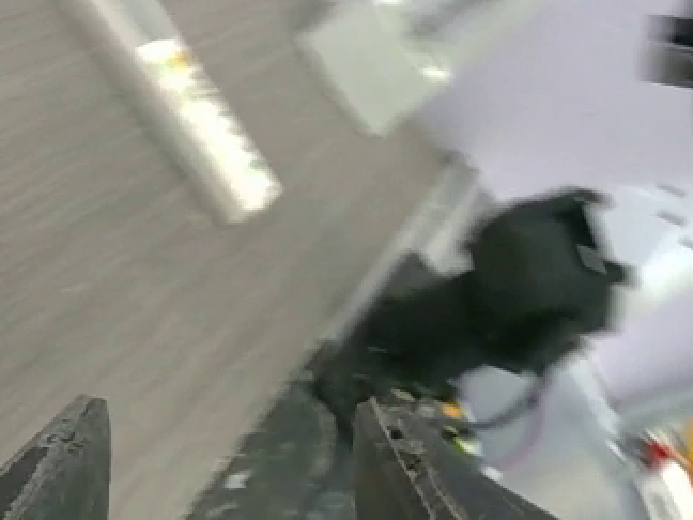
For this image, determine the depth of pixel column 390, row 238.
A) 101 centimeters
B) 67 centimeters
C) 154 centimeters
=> B
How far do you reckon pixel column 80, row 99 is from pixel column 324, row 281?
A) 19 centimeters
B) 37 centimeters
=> A
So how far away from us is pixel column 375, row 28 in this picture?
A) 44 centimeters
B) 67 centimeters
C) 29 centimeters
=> B
